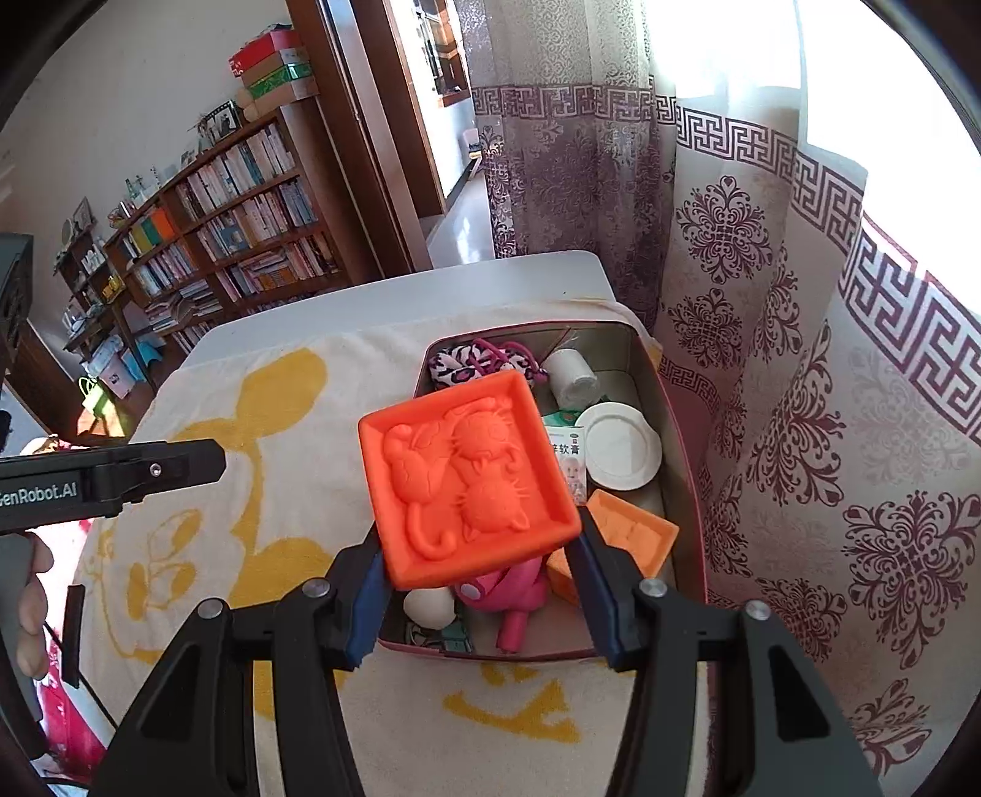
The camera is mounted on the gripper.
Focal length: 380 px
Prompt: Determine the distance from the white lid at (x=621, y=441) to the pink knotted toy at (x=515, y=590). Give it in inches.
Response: 5.1

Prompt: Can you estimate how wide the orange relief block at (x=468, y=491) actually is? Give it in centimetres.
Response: 5.2

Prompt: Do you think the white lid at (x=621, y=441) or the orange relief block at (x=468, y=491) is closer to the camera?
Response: orange relief block

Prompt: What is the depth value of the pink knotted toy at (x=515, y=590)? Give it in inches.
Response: 7.1

